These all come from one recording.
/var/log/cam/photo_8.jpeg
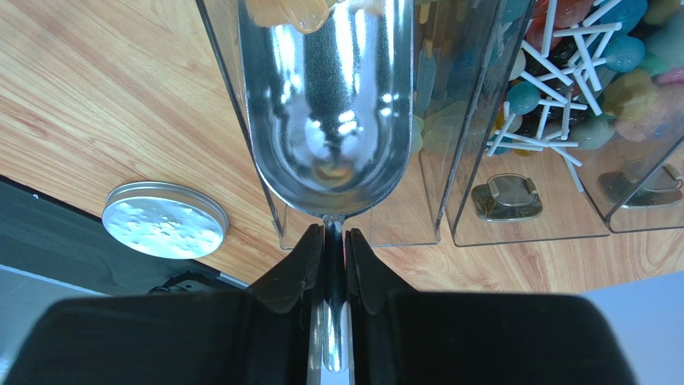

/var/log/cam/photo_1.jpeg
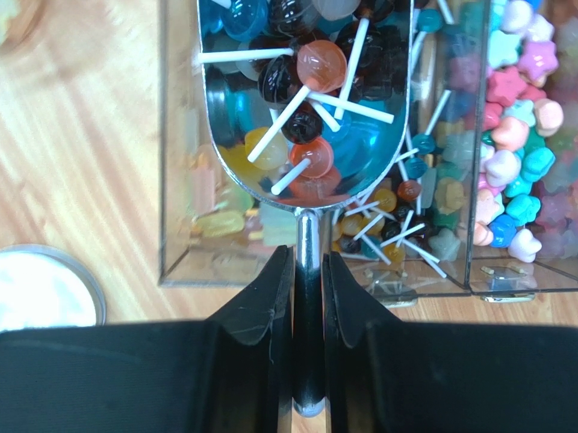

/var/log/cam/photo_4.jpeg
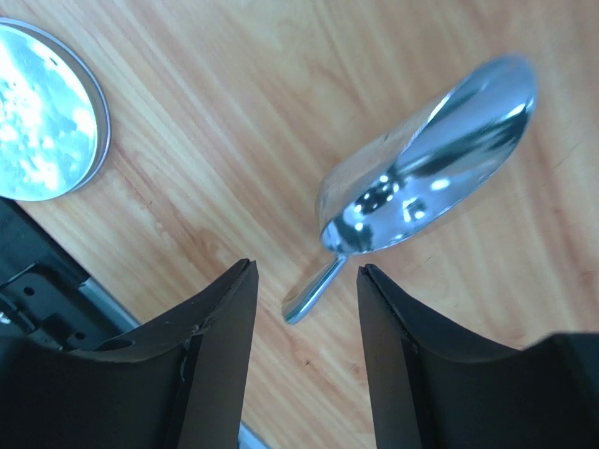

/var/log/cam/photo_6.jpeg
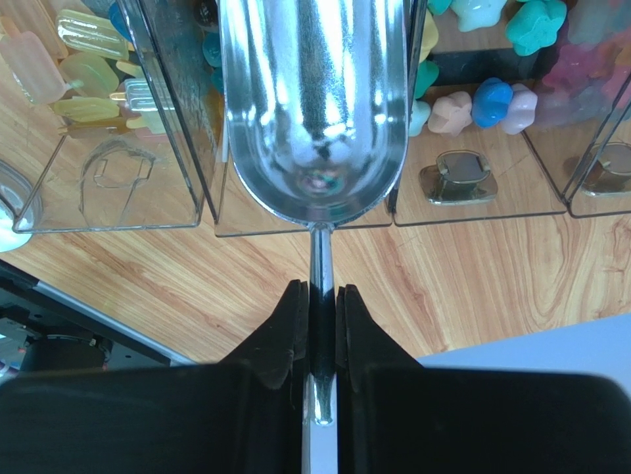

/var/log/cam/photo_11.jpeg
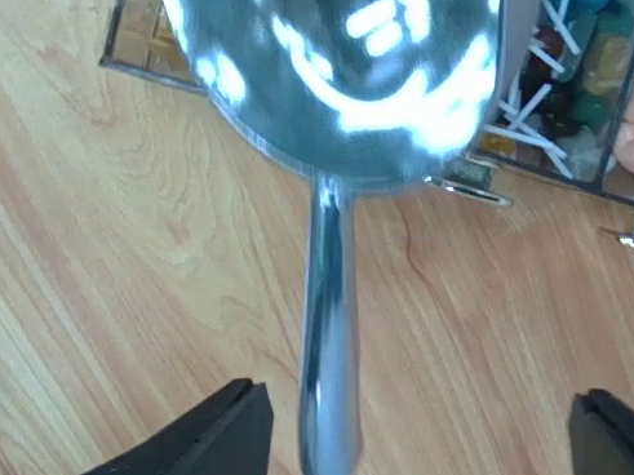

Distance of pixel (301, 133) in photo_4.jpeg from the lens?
about 21.0 cm
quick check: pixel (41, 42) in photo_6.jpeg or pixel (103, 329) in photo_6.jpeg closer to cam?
pixel (41, 42) in photo_6.jpeg
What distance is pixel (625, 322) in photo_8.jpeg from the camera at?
about 42.8 cm
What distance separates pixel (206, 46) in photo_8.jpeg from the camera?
about 15.8 cm
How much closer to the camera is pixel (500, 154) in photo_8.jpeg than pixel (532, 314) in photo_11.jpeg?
14.4 cm
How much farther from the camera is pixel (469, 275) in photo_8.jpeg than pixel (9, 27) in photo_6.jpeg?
19.3 cm
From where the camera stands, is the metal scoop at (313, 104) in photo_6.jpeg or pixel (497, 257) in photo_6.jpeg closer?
the metal scoop at (313, 104) in photo_6.jpeg
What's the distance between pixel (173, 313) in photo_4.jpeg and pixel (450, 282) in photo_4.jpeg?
about 20.0 cm
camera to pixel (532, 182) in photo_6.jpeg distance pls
about 21.7 cm
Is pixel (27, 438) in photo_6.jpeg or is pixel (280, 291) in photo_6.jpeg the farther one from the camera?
pixel (280, 291) in photo_6.jpeg
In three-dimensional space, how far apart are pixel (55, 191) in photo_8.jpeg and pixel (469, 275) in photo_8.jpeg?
about 37.4 cm
